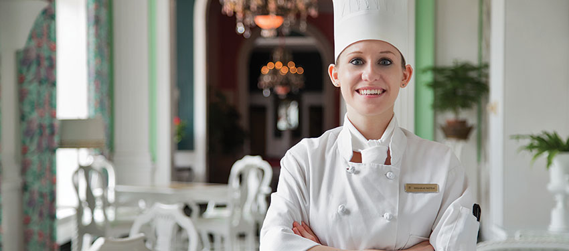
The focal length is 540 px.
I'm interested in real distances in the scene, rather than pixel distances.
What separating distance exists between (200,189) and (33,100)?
1528 millimetres

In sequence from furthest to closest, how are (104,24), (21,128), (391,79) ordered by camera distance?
(104,24), (21,128), (391,79)

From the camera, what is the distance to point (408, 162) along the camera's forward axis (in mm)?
1328

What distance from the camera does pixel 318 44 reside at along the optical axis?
42.8ft

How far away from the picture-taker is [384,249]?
1.28 m

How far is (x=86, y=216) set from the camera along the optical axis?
17.3ft

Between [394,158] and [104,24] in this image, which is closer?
[394,158]

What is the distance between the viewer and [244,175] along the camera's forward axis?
4711 mm

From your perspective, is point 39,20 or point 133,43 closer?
point 39,20

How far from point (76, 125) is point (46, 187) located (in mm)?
551

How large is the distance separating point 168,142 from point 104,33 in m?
1.34

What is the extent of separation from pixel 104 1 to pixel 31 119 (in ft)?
6.59

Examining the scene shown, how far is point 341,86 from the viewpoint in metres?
1.34

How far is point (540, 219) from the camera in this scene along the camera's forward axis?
431cm

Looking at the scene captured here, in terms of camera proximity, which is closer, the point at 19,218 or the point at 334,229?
the point at 334,229

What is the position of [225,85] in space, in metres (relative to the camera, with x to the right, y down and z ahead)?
(-1.33, -0.90, 12.11)

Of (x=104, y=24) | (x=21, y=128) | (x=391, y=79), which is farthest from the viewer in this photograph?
(x=104, y=24)

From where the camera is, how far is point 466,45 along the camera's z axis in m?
5.44

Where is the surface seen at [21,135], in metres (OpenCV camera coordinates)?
(-2.00, 0.08, 4.12)

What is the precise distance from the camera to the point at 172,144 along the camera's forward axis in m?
6.06

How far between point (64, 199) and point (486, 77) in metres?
4.47

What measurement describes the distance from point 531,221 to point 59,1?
4.79m

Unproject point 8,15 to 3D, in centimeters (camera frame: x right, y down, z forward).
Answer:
(-190, -76, 371)
